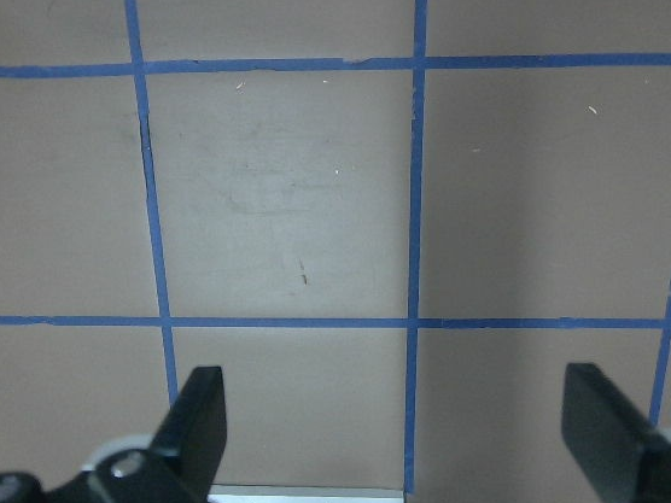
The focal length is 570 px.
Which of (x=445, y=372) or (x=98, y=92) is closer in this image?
(x=98, y=92)

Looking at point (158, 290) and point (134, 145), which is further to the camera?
point (158, 290)

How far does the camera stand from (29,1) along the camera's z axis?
1.556 ft

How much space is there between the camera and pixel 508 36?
17.92 inches

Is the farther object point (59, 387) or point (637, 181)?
point (59, 387)

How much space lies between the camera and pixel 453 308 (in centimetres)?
53.2

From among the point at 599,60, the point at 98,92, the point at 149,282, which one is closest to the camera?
the point at 599,60

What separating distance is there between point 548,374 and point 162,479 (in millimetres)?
514

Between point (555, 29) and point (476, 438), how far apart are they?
1.289 feet

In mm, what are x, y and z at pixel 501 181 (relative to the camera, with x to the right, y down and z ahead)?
(146, -62, 492)

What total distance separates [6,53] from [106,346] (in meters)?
0.28

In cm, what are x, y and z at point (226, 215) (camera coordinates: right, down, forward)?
(-10.0, -3.3, 52.0)

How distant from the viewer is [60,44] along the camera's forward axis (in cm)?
48.3

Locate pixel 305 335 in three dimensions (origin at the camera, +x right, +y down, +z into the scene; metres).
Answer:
(-0.029, 0.082, 0.551)

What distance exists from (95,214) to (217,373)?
43.6 cm

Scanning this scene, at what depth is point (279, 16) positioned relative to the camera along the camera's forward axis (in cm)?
46.4

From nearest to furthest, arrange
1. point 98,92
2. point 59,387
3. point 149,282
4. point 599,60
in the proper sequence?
1. point 599,60
2. point 98,92
3. point 149,282
4. point 59,387

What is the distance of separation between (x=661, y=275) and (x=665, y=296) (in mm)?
21

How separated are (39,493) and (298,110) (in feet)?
1.38

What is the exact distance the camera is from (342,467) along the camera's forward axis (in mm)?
595

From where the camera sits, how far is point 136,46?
0.48 meters

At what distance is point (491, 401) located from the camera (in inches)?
22.01

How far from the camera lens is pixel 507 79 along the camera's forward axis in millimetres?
466
